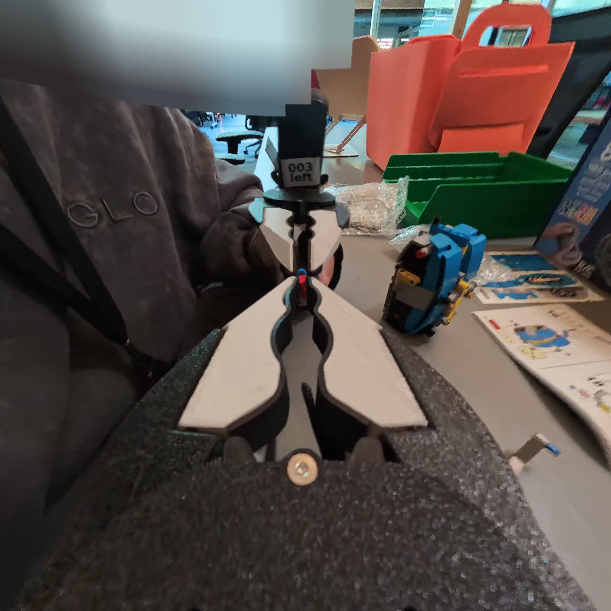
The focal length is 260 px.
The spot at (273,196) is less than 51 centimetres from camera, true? Yep.
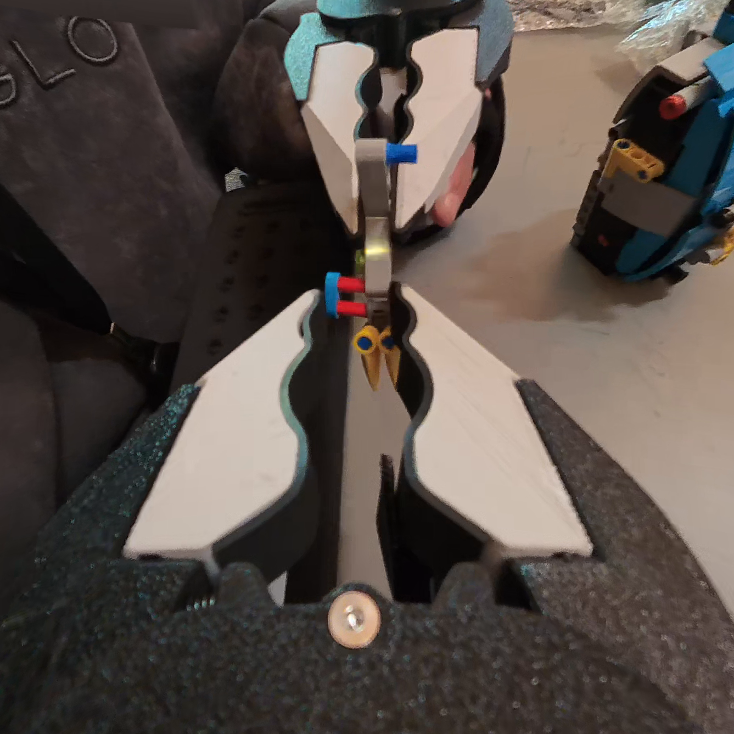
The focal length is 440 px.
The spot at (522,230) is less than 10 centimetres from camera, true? Nope.
